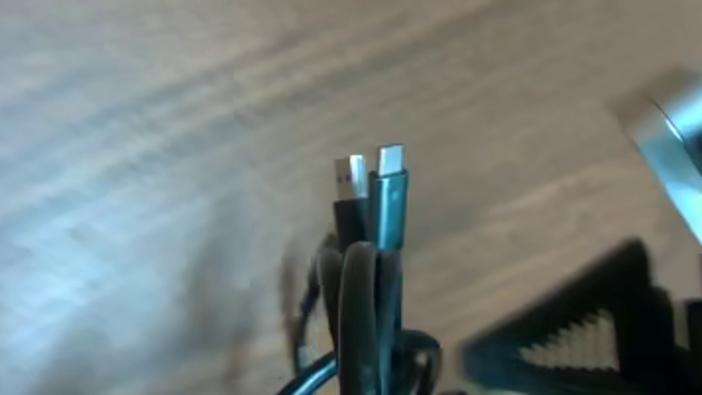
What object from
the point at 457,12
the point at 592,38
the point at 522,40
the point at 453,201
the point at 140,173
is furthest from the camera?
the point at 592,38

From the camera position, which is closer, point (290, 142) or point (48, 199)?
point (48, 199)

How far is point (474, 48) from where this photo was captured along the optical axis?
37.4cm

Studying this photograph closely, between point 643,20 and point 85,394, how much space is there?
0.448 meters

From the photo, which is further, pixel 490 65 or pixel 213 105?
pixel 490 65

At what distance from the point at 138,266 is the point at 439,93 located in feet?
0.610

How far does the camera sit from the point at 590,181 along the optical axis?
402 mm

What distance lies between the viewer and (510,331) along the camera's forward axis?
0.231 metres

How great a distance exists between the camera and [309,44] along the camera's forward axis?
12.42 inches

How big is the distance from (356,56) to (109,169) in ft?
0.449

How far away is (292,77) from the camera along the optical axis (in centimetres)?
30.6

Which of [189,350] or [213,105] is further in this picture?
[213,105]

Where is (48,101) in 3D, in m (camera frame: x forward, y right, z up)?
(0.248, -0.114, 0.036)

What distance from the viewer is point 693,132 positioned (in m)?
0.138

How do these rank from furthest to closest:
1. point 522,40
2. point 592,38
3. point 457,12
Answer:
point 592,38, point 522,40, point 457,12

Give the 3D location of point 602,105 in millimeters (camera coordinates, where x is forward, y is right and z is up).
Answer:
(425, 169, 62)

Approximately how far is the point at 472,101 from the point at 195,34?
0.519ft

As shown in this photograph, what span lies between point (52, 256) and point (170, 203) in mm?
48

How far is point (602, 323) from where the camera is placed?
0.720 ft

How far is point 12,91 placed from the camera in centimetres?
24.2

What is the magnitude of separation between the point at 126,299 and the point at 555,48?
307 mm

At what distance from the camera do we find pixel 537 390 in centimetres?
22.9

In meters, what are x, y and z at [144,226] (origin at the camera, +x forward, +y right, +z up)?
(0.254, -0.081, -0.012)
